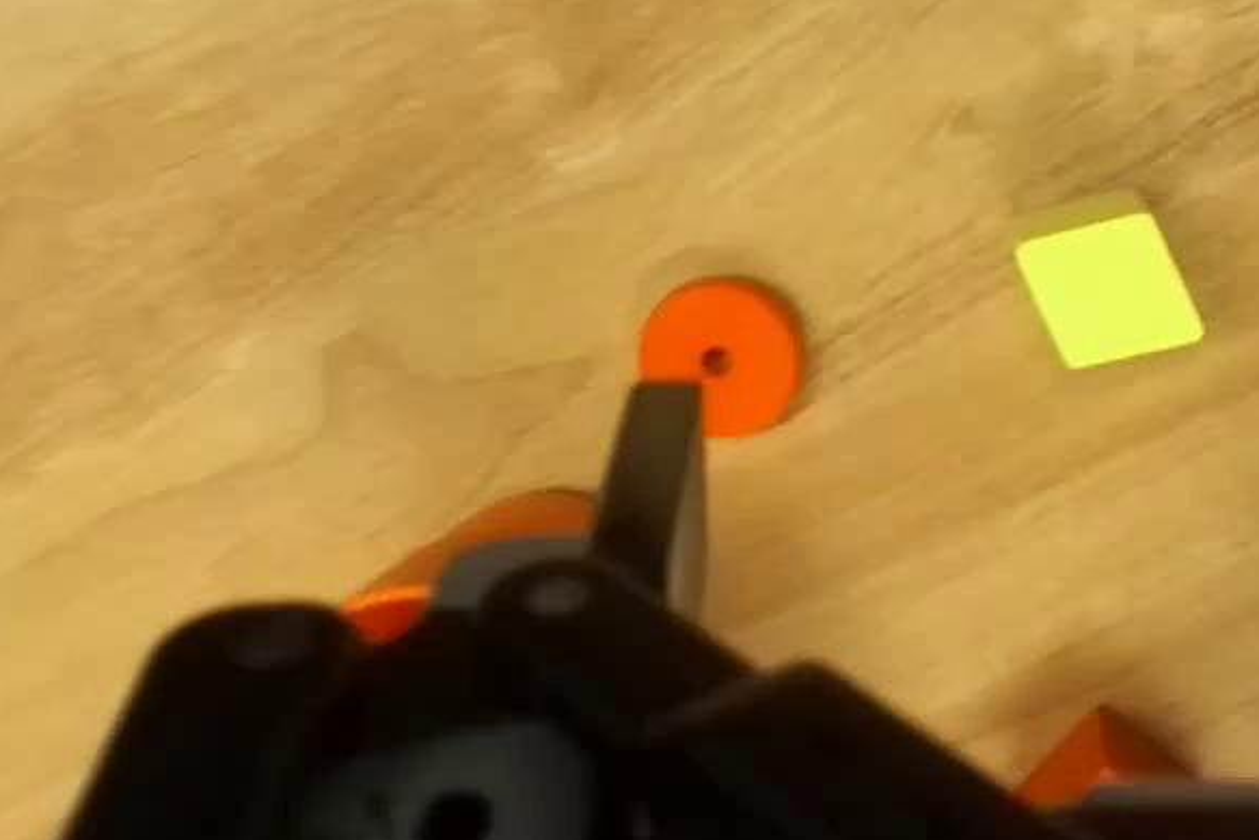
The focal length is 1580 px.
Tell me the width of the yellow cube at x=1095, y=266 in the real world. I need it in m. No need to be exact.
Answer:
around 0.03 m
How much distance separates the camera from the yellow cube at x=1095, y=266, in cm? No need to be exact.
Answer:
around 32 cm
